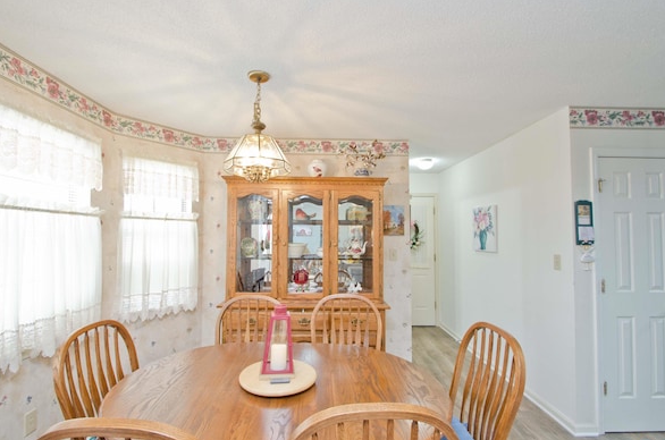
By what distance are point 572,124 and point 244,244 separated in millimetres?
2741

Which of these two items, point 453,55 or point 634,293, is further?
point 634,293

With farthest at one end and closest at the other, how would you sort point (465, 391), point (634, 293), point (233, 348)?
point (634, 293) > point (233, 348) > point (465, 391)

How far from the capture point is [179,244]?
289 cm

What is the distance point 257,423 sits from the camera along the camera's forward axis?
110 cm

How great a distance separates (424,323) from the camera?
16.4 feet

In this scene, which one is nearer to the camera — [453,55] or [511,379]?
[511,379]

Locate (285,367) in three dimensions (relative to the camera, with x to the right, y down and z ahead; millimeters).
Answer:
(-201, 627, 1405)

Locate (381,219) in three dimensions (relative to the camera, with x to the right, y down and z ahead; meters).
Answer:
(0.43, -0.01, 2.93)

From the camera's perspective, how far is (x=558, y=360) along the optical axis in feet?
8.34

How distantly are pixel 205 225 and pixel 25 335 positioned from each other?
159cm

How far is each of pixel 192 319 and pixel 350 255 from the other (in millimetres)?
1590

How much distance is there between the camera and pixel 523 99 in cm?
229

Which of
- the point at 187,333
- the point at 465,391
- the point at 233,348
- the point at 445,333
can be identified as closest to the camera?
the point at 465,391

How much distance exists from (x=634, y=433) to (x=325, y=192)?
112 inches

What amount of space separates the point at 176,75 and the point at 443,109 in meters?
1.83

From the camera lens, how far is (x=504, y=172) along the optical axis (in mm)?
3292

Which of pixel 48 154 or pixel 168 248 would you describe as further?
pixel 168 248

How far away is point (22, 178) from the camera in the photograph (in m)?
1.71

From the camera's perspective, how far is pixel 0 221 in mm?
1592

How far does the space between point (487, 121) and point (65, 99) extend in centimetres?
306

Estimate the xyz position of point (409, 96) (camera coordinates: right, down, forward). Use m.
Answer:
(0.51, -0.83, 2.23)

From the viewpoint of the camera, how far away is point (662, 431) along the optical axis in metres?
2.42
